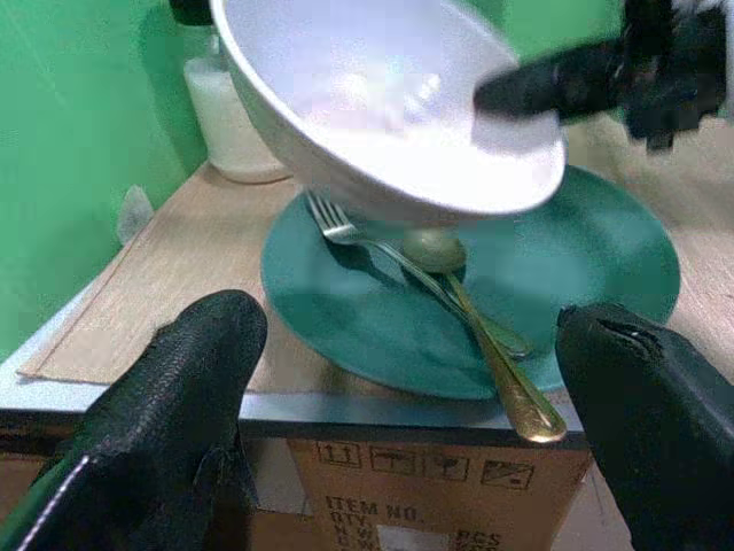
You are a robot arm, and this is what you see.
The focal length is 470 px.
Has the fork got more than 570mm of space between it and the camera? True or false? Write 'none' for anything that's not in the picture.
False
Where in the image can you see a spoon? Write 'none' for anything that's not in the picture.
489,351
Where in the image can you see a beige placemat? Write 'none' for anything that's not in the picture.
182,263
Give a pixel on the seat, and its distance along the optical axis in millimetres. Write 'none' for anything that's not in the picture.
none
